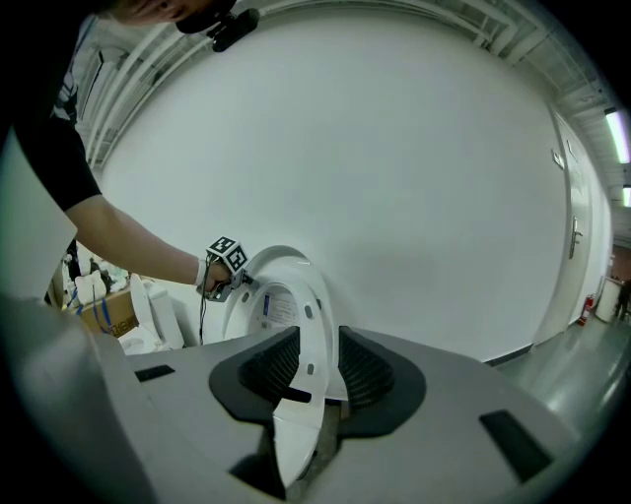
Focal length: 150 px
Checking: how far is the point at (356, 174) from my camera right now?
~0.470 m
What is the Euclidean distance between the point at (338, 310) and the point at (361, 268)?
~0.193 m
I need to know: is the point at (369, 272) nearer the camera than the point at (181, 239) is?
yes
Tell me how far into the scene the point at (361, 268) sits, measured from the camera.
~0.520 m
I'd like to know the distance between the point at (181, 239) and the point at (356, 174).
~0.947 m
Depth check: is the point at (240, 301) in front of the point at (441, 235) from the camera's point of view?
no
